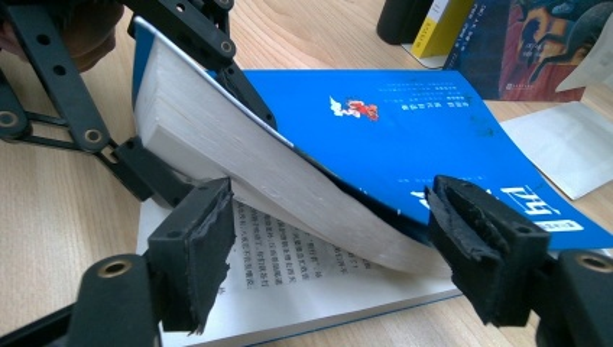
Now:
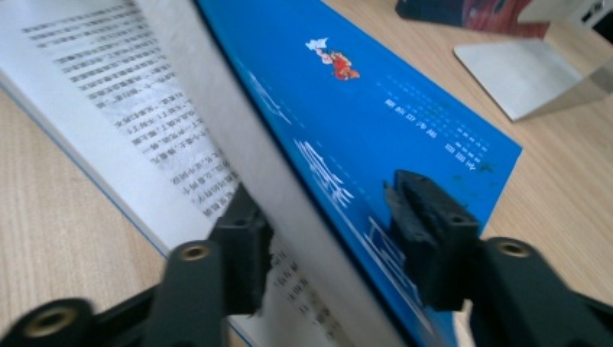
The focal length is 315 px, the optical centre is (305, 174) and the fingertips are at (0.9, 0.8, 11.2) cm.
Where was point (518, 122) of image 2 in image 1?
[578, 200]
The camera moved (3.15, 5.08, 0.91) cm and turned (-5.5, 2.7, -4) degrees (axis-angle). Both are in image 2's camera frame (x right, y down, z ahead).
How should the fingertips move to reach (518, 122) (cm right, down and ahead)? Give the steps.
Same point in image 1: (578, 200)
Lens distortion: small
Corrected for the turn = (578, 200) rotated by (5.5, -2.7, 4) degrees = (550, 187)
Disparity in y = 187 - 122 = 65 px
Pixels from centre = 187 - 174 = 13 px
Depth = (focal length · move down - pixels from centre · move ahead) / disparity = (315 · 5.08 - 13 · 0.91) / 65 = (1600.2 - 11.83) / 65 = 1588.37 / 65 = 24.4 cm
Right of the camera ≈ 16.7 cm
Down from the camera ≈ -4.1 cm
Offset = (right, down, depth) - fingertips = (16.7, -4.1, 24.4) - (0.9, 0.8, 11.2) = (15.8, -4.9, 13.2) cm
Would closing now pinch that exact spot? no
